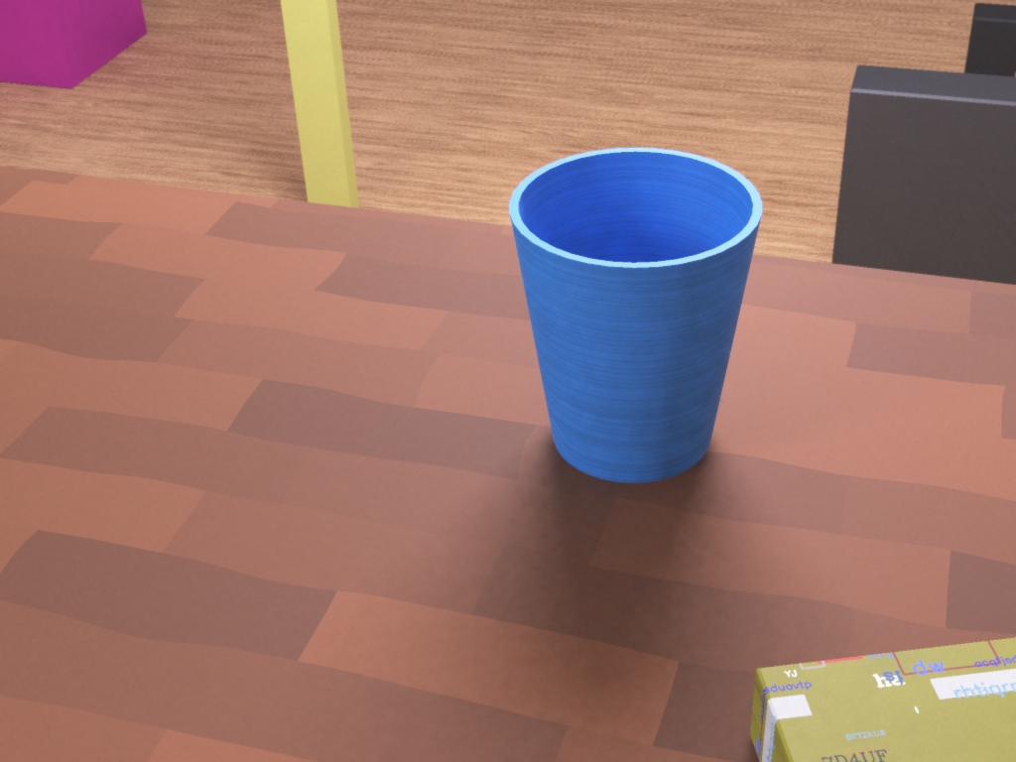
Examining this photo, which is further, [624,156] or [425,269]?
[425,269]

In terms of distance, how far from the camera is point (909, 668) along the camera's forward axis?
0.387 m

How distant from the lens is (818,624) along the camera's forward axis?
44.2 centimetres

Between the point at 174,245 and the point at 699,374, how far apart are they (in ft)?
0.959

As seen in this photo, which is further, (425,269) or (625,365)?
(425,269)

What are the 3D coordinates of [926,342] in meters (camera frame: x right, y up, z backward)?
(0.168, 0.015, -0.567)

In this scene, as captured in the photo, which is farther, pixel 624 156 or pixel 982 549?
pixel 624 156

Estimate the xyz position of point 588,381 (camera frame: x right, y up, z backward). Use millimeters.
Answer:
(27, 0, -475)

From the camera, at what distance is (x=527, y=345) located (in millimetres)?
577

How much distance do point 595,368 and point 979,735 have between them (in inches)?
6.65

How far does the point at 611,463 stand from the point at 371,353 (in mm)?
128

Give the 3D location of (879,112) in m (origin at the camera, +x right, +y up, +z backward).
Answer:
(0.552, 0.399, -2.093)

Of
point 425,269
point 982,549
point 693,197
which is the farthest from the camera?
point 425,269

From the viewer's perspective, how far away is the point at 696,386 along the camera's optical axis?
0.478 metres

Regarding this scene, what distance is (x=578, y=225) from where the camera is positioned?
0.510 meters

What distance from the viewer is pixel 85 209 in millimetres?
690

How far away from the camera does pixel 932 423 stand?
524 millimetres

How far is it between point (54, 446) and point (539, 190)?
208 millimetres

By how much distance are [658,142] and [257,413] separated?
2380 mm

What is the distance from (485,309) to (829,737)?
28.0 centimetres

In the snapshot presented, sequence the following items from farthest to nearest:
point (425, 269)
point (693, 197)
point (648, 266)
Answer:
point (425, 269)
point (693, 197)
point (648, 266)

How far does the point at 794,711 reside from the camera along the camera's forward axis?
37.6cm

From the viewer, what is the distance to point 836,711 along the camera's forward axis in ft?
1.232
